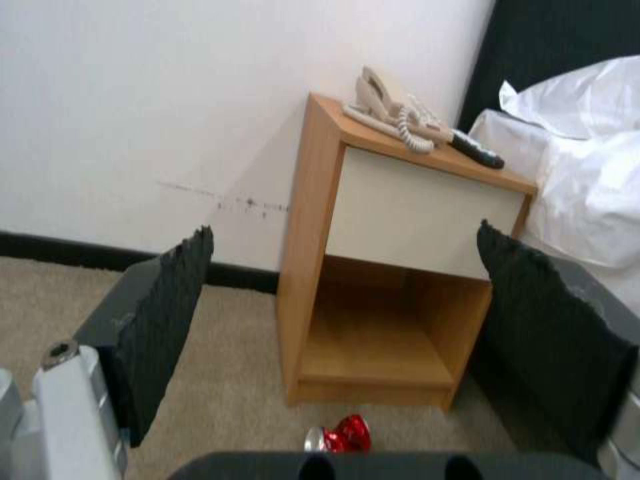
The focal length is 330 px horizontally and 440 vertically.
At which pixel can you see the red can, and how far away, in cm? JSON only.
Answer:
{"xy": [337, 437], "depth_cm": 61.4}

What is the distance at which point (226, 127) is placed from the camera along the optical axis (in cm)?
77.8

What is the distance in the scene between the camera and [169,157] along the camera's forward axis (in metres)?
0.779

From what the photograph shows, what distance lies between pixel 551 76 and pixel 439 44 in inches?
10.89

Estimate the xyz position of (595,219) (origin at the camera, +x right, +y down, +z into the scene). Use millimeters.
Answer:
(396, -24, 470)

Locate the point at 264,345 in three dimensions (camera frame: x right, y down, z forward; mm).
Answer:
(-140, 192, 803)

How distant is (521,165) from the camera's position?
0.646m

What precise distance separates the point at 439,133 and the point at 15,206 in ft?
3.084

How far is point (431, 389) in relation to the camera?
0.756m

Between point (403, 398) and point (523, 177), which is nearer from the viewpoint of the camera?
point (523, 177)

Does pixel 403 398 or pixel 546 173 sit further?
pixel 403 398

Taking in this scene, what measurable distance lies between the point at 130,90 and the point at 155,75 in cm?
6.0

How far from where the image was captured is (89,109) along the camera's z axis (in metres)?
0.711

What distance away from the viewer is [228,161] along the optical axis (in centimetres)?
80.8

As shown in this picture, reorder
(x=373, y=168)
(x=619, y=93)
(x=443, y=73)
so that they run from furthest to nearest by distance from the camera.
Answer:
(x=443, y=73) → (x=619, y=93) → (x=373, y=168)

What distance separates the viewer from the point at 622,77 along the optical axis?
631mm

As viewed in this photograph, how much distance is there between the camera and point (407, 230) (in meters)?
0.575

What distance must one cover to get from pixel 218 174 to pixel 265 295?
29.0cm
